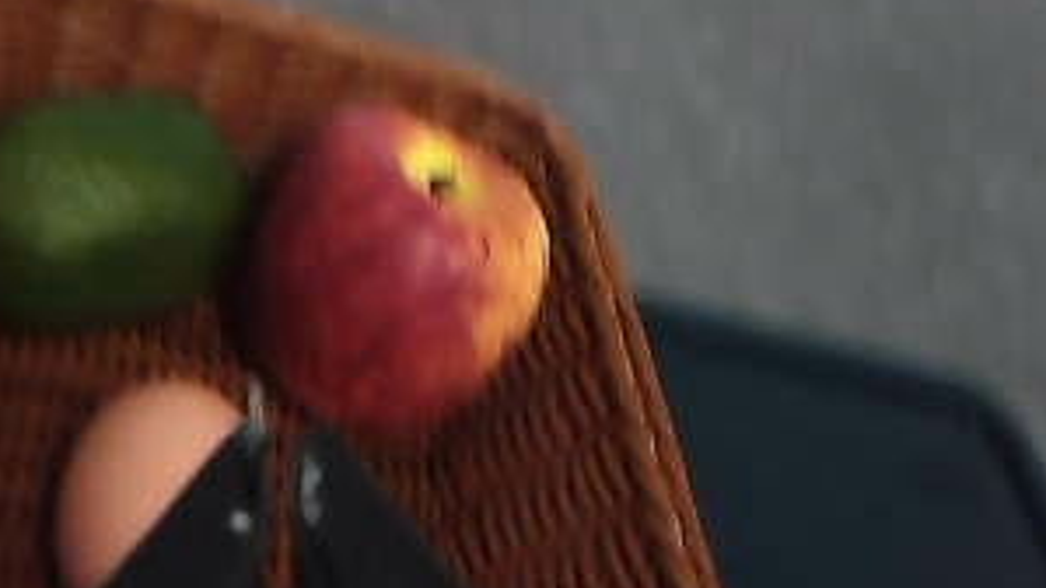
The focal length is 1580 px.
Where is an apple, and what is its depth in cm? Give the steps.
Position in the image: (400, 253)
Endpoints: (263, 213), (517, 340)
Size in pixels = √((517 - 263)² + (340 - 213)²) = 284 px
True size ≈ 6.6 cm
Depth = focal length × true size / size in pixels = 1580 × 6.6 / 284 = 36.7 cm
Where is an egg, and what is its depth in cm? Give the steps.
Position in the image: (159, 432)
Endpoints: (56, 551), (199, 383)
Size in pixels = √((199 - 56)² + (551 - 383)²) = 221 px
True size ≈ 4.5 cm
Depth = focal length × true size / size in pixels = 1580 × 4.5 / 221 = 32.2 cm
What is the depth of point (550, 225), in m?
0.42
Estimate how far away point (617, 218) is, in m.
0.53
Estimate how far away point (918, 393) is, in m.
0.52
